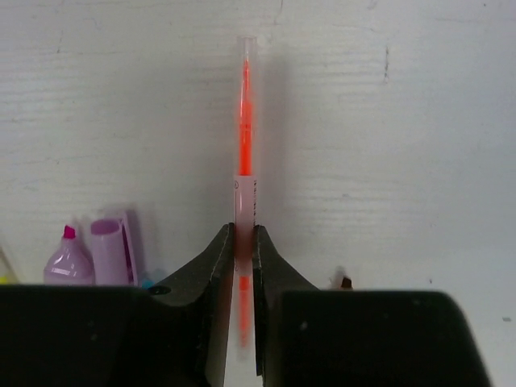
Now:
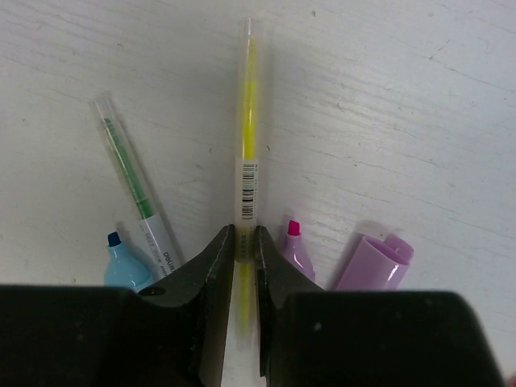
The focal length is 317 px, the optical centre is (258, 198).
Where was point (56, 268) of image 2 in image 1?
out of view
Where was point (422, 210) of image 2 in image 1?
[135, 180]
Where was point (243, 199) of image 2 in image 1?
moved
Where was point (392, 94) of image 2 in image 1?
[47, 94]
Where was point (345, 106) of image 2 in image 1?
[18, 119]
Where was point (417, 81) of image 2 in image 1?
[59, 75]
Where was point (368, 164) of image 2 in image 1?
[66, 158]
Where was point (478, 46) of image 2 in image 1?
[88, 26]
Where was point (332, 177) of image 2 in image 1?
[46, 180]
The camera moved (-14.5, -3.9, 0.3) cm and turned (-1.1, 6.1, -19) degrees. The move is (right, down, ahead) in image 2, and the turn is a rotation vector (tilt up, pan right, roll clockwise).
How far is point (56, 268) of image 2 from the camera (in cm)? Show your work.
Same point in image 1: out of view, so can't triangulate
Depth: about 15.8 cm
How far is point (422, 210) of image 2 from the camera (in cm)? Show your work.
Same point in image 1: (135, 180)
Lens distortion: small
Without the rotation = (135, 180) rotated by (1.1, -6.1, 19) degrees = (109, 126)
Disparity in x = 109 - 422 = -313 px
Pixels from centre = 109 - 258 = -149 px
Depth = (focal length * move right - pixels from centre * move ahead) / disparity = (317 * (-14.5) - (-149) * 0.3) / (-313) = (-4596.5 - (-44.7)) / (-313) = -4551.8 / (-313) = 14.5 cm
